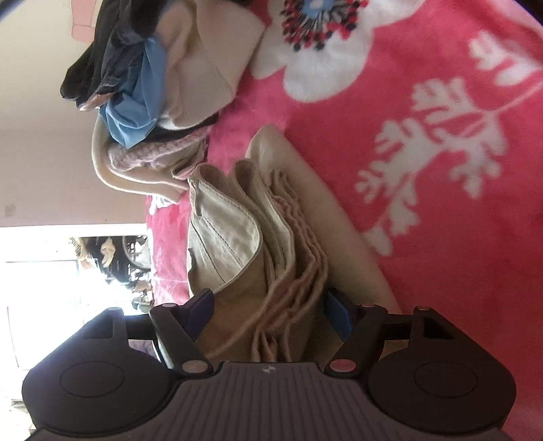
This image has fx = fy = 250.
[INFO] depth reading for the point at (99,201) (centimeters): 143
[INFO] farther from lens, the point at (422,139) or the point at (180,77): point at (180,77)
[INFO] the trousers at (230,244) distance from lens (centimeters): 18
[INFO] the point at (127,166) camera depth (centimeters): 35
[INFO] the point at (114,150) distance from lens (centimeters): 34
